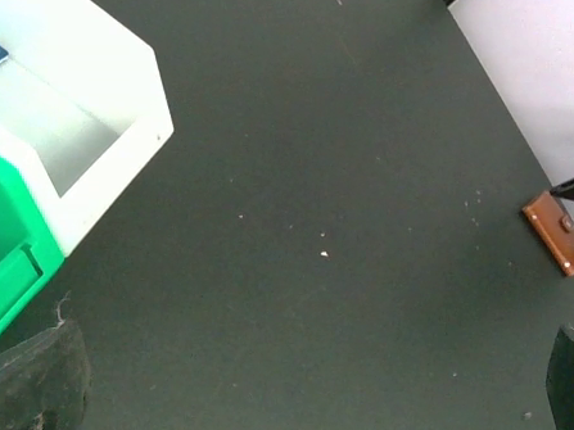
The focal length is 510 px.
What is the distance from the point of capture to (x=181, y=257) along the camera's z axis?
0.35 metres

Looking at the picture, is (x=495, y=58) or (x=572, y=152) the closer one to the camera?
(x=572, y=152)

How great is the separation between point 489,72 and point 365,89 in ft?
1.40

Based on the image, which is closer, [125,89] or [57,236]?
[57,236]

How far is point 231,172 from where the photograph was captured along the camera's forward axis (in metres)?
0.41

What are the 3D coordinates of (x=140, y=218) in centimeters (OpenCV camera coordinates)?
(-9.8, 0.2, 34.5)

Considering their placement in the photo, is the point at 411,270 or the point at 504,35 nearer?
the point at 411,270

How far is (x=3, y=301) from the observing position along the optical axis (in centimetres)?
24.5

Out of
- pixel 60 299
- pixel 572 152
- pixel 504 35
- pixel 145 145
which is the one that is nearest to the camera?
pixel 60 299

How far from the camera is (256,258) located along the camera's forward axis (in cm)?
38.3

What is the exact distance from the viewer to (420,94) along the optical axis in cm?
64.3

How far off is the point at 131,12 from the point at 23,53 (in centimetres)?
11.8

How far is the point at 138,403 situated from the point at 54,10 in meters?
0.24

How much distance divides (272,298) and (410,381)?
0.14m

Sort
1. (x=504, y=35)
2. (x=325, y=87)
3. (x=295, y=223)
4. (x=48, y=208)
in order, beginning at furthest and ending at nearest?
(x=504, y=35) > (x=325, y=87) > (x=295, y=223) > (x=48, y=208)

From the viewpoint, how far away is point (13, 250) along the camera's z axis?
0.25 meters

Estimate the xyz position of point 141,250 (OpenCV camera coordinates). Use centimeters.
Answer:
(-9.4, 2.3, 33.5)

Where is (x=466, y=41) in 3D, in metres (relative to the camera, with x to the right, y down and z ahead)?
(0.304, -0.293, 0.820)

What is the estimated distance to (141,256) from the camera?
0.33m

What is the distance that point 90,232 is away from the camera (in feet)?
1.06

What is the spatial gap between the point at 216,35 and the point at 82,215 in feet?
0.85

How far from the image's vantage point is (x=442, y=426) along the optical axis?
1.341 feet

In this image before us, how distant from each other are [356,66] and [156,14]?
0.25 meters
